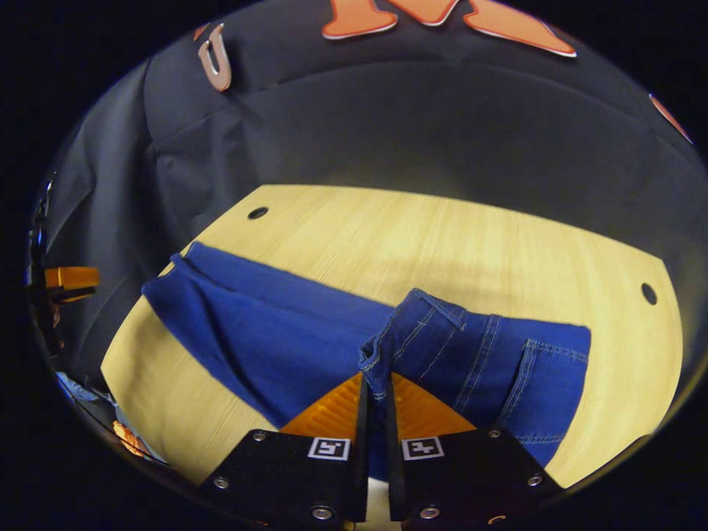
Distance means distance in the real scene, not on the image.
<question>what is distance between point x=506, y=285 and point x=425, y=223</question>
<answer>6.8 inches</answer>
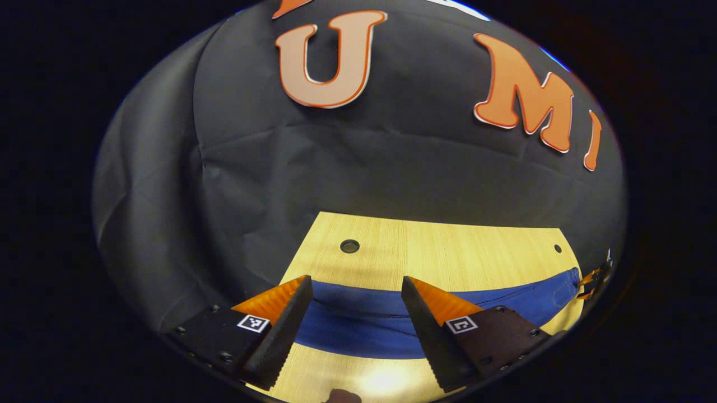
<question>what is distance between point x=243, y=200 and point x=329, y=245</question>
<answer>13.6 inches</answer>
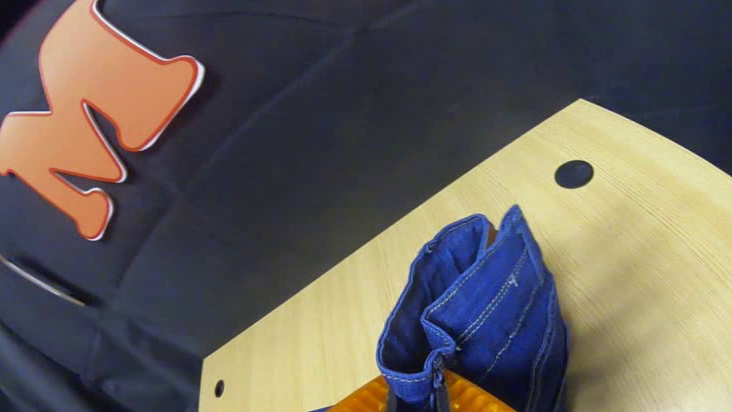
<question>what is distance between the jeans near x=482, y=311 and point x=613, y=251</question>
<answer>9.4 inches</answer>
